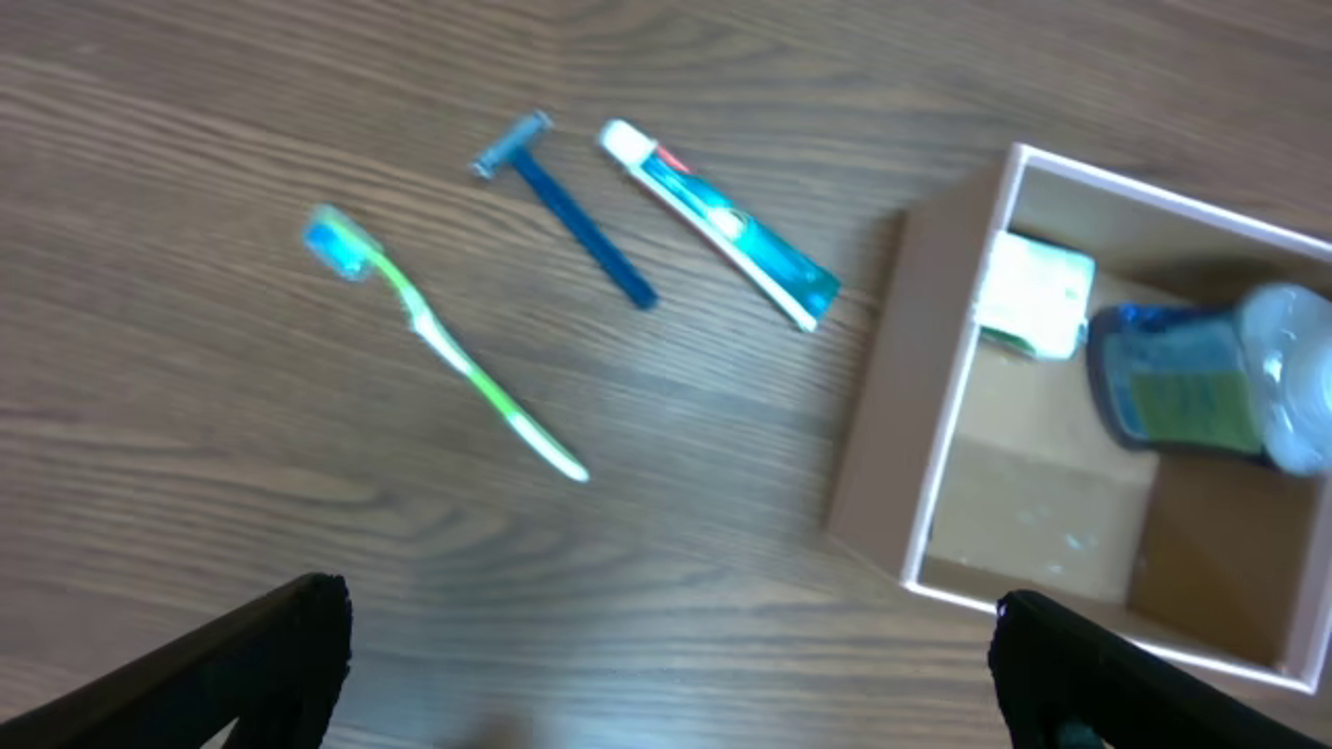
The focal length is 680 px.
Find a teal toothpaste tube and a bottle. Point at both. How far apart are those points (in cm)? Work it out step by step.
Teal toothpaste tube: pixel (798, 283), depth ≈ 35.4 cm
Bottle: pixel (1210, 375), depth ≈ 30.3 cm
Difference in the image plane ≈ 18.4 cm
Depth difference = 35.4 − 30.3 = 5.1 cm
Straight-line distance = √(difference in the image plane² + depth difference²) = √(18.4² + 5.1²) = 19.1 cm
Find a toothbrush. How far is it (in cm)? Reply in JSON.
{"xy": [348, 250], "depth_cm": 32.9}
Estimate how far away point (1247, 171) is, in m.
0.393
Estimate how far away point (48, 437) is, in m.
0.326
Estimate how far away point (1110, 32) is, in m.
0.386
